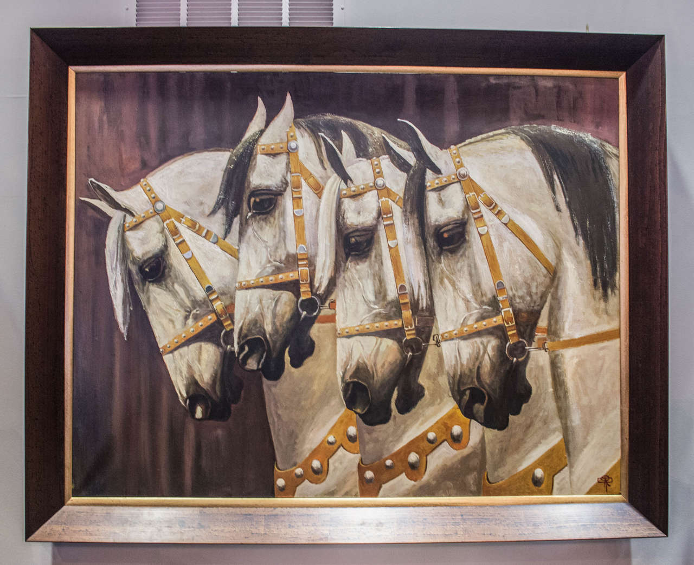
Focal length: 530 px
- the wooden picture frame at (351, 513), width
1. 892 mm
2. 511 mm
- 1.
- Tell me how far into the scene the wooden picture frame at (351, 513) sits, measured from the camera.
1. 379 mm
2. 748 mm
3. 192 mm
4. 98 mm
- 2.
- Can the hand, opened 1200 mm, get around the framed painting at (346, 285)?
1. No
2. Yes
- 2.
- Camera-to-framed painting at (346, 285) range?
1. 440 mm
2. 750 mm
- 2.
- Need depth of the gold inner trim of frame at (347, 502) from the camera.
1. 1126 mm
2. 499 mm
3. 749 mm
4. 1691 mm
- 3.
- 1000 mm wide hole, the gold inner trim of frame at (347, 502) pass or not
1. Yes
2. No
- 1.
